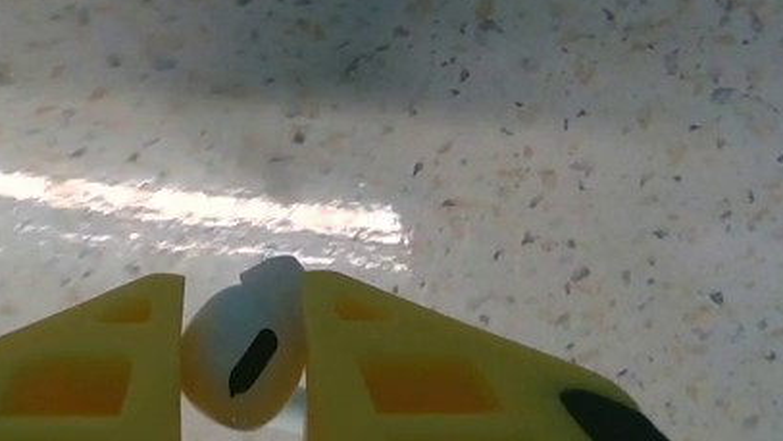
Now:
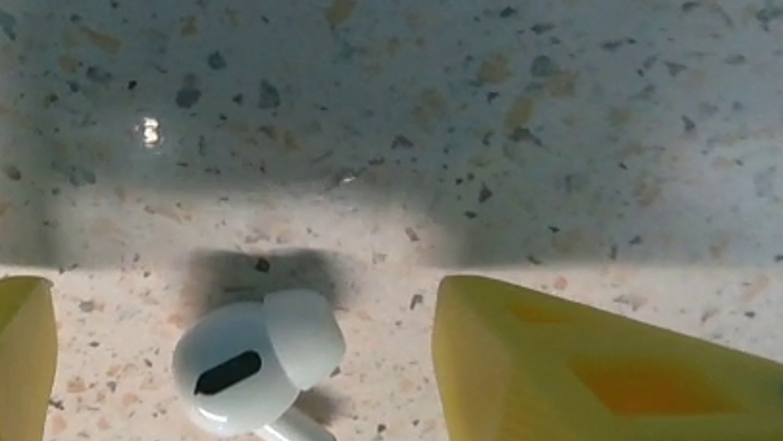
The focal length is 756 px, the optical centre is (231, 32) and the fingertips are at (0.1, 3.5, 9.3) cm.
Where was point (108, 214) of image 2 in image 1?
[183, 95]
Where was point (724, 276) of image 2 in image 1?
[652, 145]
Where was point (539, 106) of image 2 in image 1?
[499, 2]
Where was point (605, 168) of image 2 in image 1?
[552, 52]
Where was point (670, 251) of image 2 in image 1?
[608, 123]
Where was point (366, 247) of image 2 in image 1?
[377, 121]
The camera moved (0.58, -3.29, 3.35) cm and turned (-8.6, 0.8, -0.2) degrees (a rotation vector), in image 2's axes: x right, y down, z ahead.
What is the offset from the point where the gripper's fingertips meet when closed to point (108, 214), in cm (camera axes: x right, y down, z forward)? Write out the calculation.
Match in image 1: (183, 95)
Lens distortion: small
Without the rotation = (183, 95) rotated by (8.6, -0.8, 0.2) degrees = (172, -19)
Shift in y = -19 - 214 = -233 px
Pixels from centre = -19 - 32 = -51 px
Depth = (focal length · move down - pixels from centre · move ahead) / shift = (756 · (-3.29) - (-51) · 3.35) / (-233) = (-2487.24 - (-170.85)) / (-233) = -2316.39 / (-233) = 9.9 cm
Right of the camera = (x - centre x) · depth / focal length = (108 - 231) · 9.9 / 756 = -1.6 cm
Down from the camera = (y - centre y) · depth / focal length = (214 - 32) · 9.9 / 756 = 2.4 cm
From the fingertips = (right, down, depth) - fingertips = (-1.6, 2.4, 9.9) - (0.1, 3.5, 9.3) = (-1.7, -1.1, 0.6) cm
Between the fingers? maybe
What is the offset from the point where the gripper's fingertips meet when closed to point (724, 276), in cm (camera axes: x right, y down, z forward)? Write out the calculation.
Match in image 1: (652, 145)
Lens distortion: small
Without the rotation = (652, 145) rotated by (8.6, -0.8, 0.2) degrees = (634, 32)
Shift in y = 32 - 276 = -244 px
Pixels from centre = 32 - 32 = 0 px
Depth = (focal length · move down - pixels from centre · move ahead) / shift = (756 · (-3.29) - 0 · 3.35) / (-244) = (-2487.24 - 0) / (-244) = -2487.24 / (-244) = 10.2 cm
Right of the camera = (x - centre x) · depth / focal length = (724 - 231) · 10.2 / 756 = 6.7 cm
Down from the camera = (y - centre y) · depth / focal length = (276 - 32) · 10.2 / 756 = 3.3 cm
From the fingertips = (right, down, depth) - fingertips = (6.7, 3.3, 10.2) - (0.1, 3.5, 9.3) = (6.6, -0.2, 0.9) cm
Between the fingers? no
